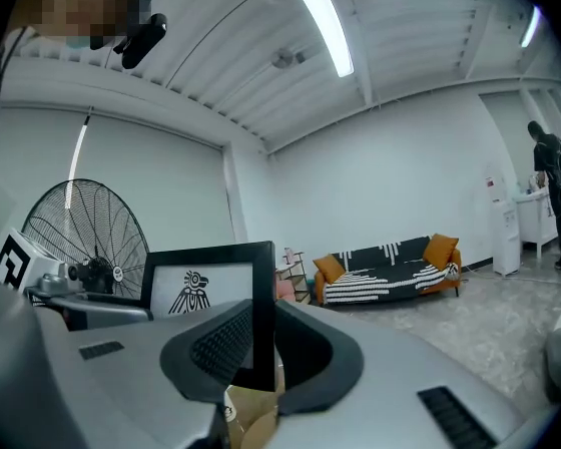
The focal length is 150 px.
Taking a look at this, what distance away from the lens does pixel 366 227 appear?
2080 millimetres

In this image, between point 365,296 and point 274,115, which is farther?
point 274,115

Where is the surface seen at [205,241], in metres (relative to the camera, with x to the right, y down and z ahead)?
(-0.832, 0.182, 1.560)

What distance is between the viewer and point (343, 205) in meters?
2.25

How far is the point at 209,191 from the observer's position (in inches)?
69.35

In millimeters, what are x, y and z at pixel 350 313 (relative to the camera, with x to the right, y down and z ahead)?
(843, 1037, 1566)

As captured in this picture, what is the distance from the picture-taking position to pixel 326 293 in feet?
5.62

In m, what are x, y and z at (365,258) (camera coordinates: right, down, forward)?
(1.226, 0.473, 2.026)

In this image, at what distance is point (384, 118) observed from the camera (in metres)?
1.84

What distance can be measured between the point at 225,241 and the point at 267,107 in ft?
6.49

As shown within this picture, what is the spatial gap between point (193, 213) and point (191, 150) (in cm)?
85.7

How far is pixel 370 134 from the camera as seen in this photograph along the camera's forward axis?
198.5cm

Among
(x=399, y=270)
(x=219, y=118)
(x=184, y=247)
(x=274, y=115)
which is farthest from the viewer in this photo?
(x=274, y=115)

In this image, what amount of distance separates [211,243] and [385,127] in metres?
2.92

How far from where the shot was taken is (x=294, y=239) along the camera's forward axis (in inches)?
103.54

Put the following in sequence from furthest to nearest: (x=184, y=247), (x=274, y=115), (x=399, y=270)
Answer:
(x=274, y=115) → (x=399, y=270) → (x=184, y=247)

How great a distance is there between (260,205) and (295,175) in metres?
0.89

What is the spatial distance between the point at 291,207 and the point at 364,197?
1197 mm

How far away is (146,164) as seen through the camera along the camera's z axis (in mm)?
1132

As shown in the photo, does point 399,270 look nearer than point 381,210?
Yes

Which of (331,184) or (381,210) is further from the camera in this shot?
(331,184)

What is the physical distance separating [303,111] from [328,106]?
0.42m

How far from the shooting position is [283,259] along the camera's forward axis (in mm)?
2386
